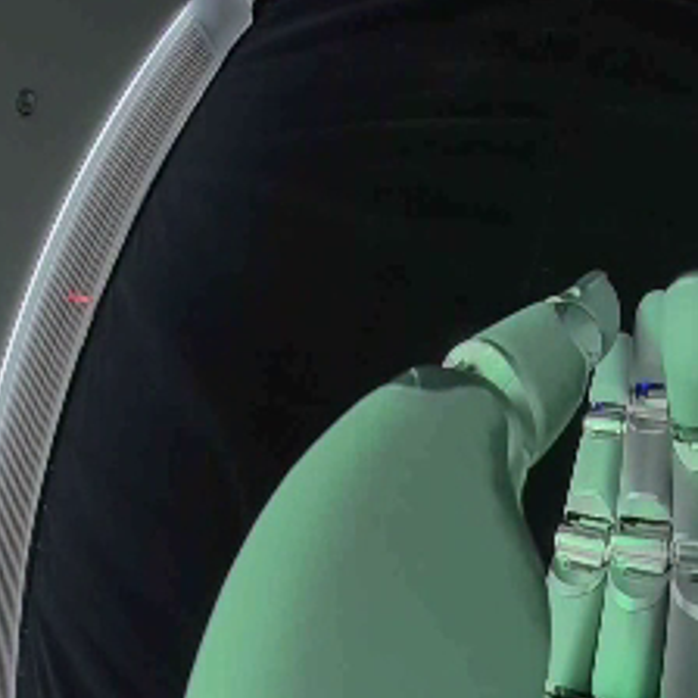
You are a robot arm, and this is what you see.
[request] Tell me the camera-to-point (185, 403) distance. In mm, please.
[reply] 950mm
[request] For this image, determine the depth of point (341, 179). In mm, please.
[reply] 951mm
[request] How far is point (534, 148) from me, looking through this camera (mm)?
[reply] 750mm
